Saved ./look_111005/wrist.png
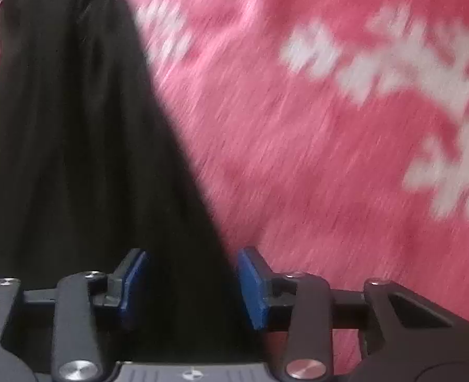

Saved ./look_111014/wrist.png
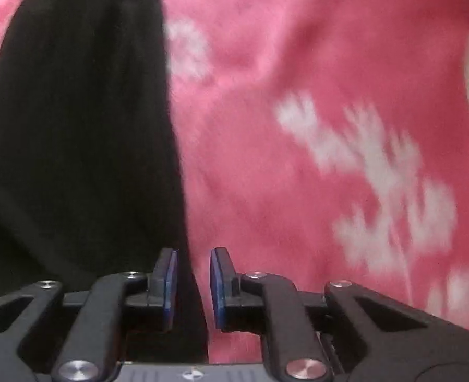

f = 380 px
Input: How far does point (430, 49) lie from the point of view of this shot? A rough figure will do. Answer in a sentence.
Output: Point (430, 49) has a depth from the camera of 0.24 m.
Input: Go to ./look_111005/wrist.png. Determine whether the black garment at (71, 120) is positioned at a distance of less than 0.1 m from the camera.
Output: No.
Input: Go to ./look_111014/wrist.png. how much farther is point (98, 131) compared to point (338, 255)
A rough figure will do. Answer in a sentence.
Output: Taking point (338, 255) as the reference, point (98, 131) is farther away by 0.07 m.
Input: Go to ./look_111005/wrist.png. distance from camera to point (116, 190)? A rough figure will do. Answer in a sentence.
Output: The estimated depth of point (116, 190) from the camera is 0.21 m.
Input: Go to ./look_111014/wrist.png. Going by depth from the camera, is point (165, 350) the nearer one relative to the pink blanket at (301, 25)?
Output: Yes.
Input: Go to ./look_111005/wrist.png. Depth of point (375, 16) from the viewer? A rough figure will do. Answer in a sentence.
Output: Point (375, 16) has a depth from the camera of 0.16 m.
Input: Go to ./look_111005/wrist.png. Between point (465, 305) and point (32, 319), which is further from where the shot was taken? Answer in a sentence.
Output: Looking at point (32, 319) and point (465, 305), the one further back is point (465, 305).
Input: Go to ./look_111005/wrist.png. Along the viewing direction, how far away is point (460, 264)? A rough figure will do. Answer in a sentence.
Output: The z-distance from the camera to point (460, 264) is 0.12 m.
